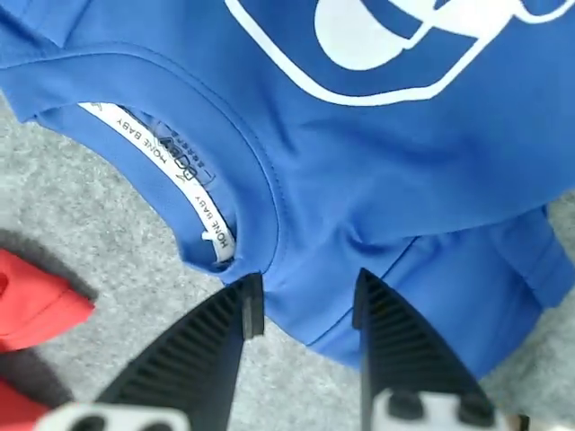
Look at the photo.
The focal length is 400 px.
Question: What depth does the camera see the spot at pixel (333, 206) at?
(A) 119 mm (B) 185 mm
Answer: B

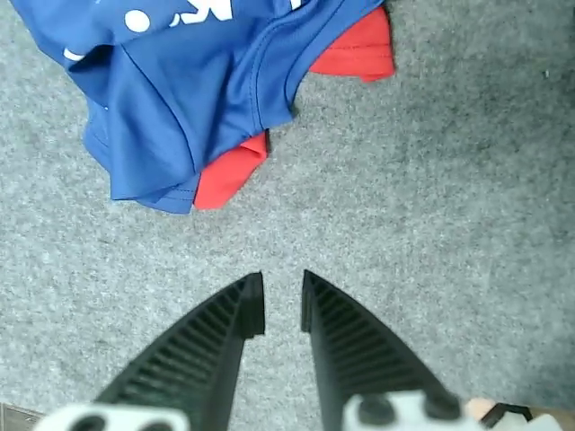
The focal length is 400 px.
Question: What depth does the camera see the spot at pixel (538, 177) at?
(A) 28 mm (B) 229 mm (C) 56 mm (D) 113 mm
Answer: B

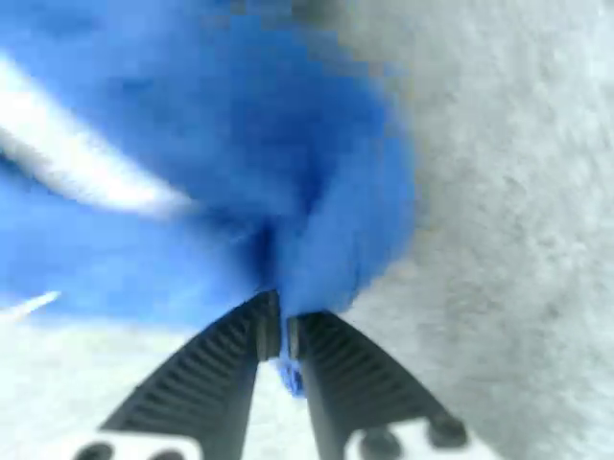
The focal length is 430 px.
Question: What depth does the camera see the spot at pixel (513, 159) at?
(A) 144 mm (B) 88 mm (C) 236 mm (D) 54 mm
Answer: A

